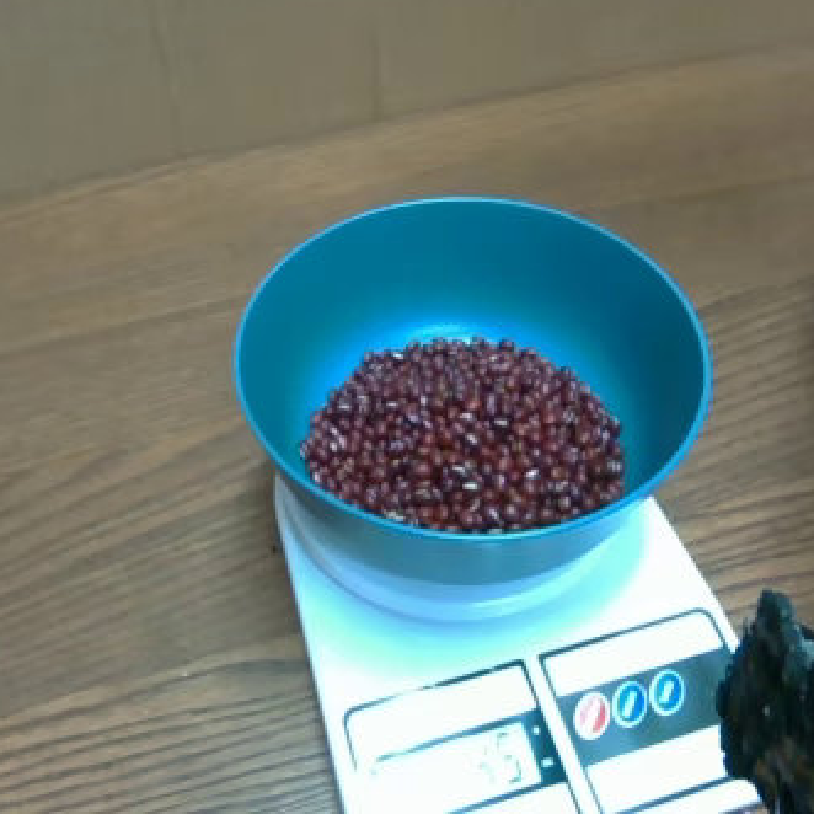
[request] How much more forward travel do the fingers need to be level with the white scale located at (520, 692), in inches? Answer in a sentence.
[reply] Looking down the gripper's axis, the fingertips are behind the white scale located at (520, 692) by 5.2 inches.
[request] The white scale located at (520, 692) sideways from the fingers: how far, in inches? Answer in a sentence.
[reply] Lining my fingers up with the white scale located at (520, 692) takes a sideways move of 2.2 inches right.
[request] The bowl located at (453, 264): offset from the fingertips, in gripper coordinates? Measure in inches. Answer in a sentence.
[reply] It's 1.5 inches right, 1.6 inches down and 10.7 inches forward in the gripper's frame.
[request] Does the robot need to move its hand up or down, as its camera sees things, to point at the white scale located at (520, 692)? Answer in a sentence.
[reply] In this camera frame, the fingers aim at the white scale located at (520, 692) once they move down.
